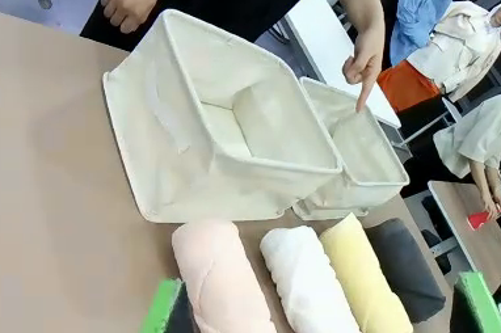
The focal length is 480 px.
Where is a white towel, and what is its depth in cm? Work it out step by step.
Location: (314, 300)
Edges: (286, 316), (341, 289)
Size in the image = sqrt((341 - 286)^2 + (316 - 289)^2) = 61 px
Actual size ≈ 8.1 cm
Distance from the camera = focal length * actual size / size in the image = 480 * 8.1 / 61 = 63.7 cm
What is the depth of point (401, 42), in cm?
208.6
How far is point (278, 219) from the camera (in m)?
0.73
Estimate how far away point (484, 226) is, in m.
2.50
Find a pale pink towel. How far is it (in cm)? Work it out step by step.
Location: (232, 319)
Edges: (201, 330), (266, 304)
Size in the image = sqrt((266 - 201)^2 + (330 - 304)^2) = 70 px
Actual size ≈ 7.2 cm
Distance from the camera = focal length * actual size / size in the image = 480 * 7.2 / 70 = 49.4 cm
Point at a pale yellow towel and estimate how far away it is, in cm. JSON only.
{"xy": [382, 316], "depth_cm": 69.4}
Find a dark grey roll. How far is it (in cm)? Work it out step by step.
Location: (404, 268)
Edges: (383, 223), (429, 316)
Size in the image = sqrt((429 - 383)^2 + (316 - 223)^2) = 104 px
Actual size ≈ 20.2 cm
Distance from the camera = focal length * actual size / size in the image = 480 * 20.2 / 104 = 93.2 cm
